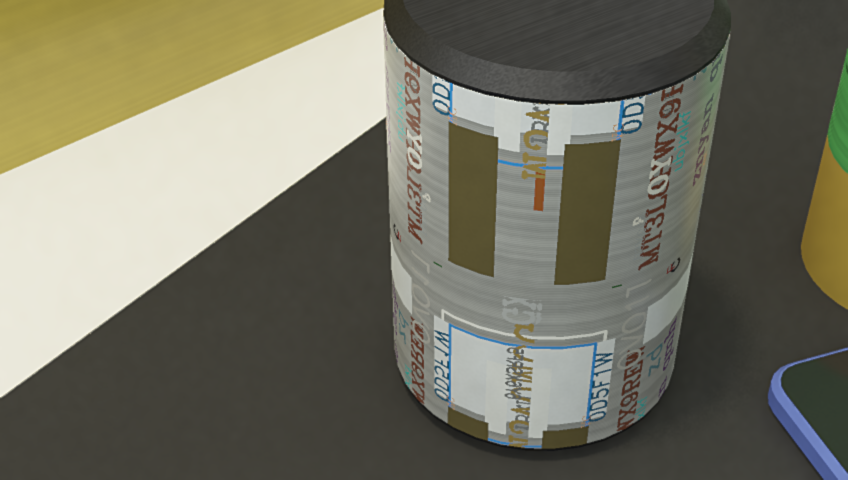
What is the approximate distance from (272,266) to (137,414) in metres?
0.065

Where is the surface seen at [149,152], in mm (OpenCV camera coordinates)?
(-90, -29, 406)

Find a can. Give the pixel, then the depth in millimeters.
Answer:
(546,205), 254 millimeters

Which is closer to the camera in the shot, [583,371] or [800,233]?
[583,371]

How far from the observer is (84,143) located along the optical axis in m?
0.411

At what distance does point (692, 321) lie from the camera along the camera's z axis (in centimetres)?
34.4

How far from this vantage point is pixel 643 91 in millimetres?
240

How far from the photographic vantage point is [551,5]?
0.258 m

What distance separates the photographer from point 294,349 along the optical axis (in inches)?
13.26

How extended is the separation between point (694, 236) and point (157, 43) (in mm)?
206

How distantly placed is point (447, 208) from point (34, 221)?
168mm

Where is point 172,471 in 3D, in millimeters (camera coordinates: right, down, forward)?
(-62, 57, 305)

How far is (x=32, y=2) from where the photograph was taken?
0.376 m

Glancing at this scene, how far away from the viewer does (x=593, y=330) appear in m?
0.279

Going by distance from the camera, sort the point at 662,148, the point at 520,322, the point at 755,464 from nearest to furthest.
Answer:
the point at 662,148 < the point at 520,322 < the point at 755,464

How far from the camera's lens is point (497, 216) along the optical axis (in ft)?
0.851

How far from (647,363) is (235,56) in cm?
20.9

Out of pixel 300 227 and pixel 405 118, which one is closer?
pixel 405 118
